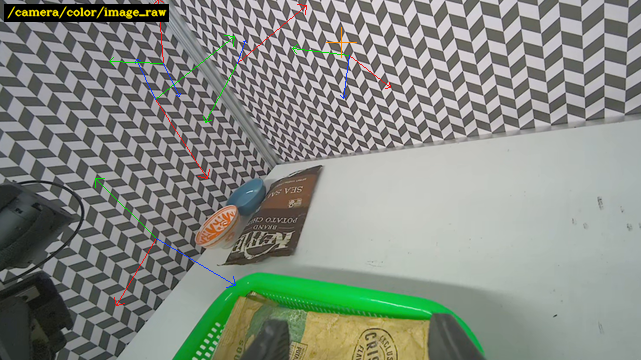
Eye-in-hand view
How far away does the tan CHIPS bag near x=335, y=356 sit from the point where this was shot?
Seen from the camera, the tan CHIPS bag near x=335, y=356 lies at a depth of 0.271 m.
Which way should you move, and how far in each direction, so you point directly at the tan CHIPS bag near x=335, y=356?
For the TCP to aim directly at the tan CHIPS bag near x=335, y=356, the required in-plane correction is 0.004 m left and 0.187 m down.
